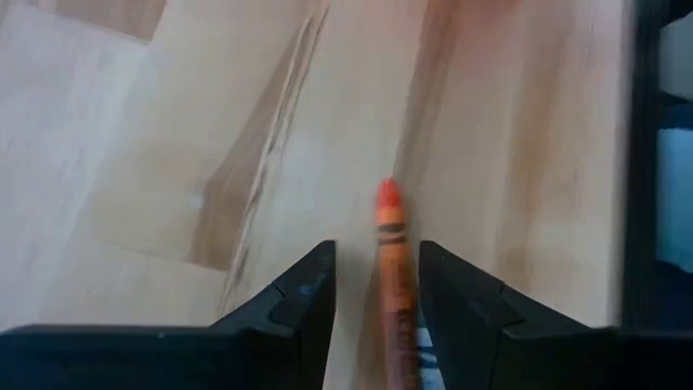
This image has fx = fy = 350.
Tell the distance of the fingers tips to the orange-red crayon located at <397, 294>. 0.5 inches
